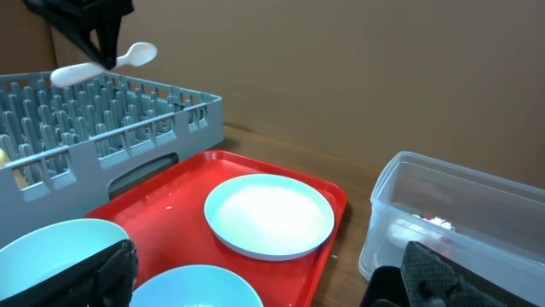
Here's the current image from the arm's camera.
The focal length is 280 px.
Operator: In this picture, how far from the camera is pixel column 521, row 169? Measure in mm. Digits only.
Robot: 483
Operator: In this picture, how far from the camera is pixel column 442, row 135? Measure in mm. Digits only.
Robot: 523
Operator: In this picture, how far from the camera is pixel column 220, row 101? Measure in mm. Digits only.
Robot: 615
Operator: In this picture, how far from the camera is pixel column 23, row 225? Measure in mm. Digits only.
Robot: 314
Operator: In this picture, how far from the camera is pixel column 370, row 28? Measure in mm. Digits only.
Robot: 516
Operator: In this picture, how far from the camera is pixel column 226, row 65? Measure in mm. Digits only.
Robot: 691
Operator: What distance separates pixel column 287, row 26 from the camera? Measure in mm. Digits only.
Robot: 588
